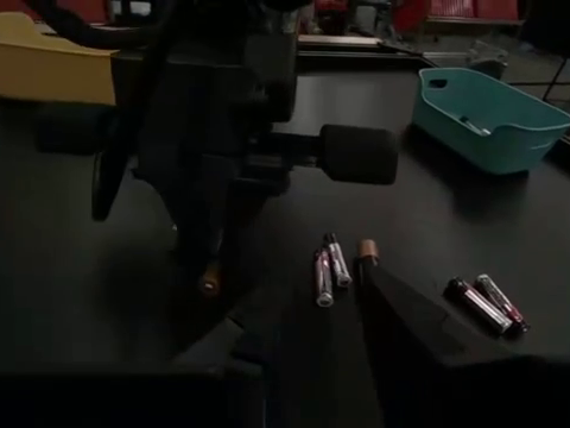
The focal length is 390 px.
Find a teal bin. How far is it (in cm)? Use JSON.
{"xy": [486, 138], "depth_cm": 37.3}
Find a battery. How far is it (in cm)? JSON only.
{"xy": [462, 293], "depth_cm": 25.2}
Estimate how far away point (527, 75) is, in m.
3.54
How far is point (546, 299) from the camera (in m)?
0.27
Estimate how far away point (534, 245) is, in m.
0.32
